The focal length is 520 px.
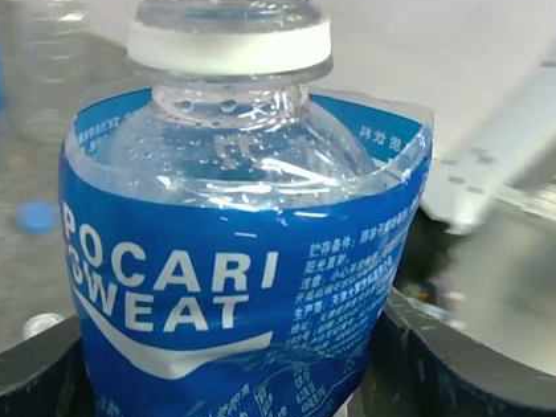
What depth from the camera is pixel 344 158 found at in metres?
0.086

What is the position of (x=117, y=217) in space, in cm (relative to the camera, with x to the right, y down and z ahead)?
(-2.3, 0.1, 7.4)

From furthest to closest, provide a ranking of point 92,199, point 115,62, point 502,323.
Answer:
point 115,62 > point 502,323 > point 92,199

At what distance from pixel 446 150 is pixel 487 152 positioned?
15.40 inches

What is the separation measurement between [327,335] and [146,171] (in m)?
0.042

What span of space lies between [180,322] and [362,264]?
0.101 feet

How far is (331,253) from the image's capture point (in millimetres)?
80

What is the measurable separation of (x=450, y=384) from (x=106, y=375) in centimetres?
4.9

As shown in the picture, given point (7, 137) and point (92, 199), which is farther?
point (7, 137)

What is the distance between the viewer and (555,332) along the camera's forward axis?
0.657m

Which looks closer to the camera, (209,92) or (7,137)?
(209,92)

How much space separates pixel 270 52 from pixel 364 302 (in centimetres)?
4.6

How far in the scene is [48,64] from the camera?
498mm

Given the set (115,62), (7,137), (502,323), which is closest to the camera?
(7,137)

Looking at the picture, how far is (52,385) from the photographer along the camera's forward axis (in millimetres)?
69

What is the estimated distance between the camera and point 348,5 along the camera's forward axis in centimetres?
69.6

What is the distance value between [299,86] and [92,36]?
0.721 meters

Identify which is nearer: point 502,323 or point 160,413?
point 160,413

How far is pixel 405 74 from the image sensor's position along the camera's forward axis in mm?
752

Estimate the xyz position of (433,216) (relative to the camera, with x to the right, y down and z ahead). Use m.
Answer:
(0.141, 0.007, 0.477)

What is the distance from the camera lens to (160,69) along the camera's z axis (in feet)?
0.262

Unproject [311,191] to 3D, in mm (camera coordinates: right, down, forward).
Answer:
(5, -3, 77)

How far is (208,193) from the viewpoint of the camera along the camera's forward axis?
0.241 ft
